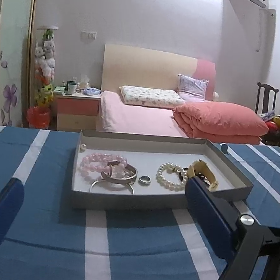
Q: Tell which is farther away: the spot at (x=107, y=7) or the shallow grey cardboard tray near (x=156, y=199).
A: spot at (x=107, y=7)
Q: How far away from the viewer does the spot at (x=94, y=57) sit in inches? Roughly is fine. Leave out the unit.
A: 82
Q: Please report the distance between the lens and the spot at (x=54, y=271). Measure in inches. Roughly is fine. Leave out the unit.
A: 6
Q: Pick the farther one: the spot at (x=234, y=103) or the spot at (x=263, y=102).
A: spot at (x=234, y=103)
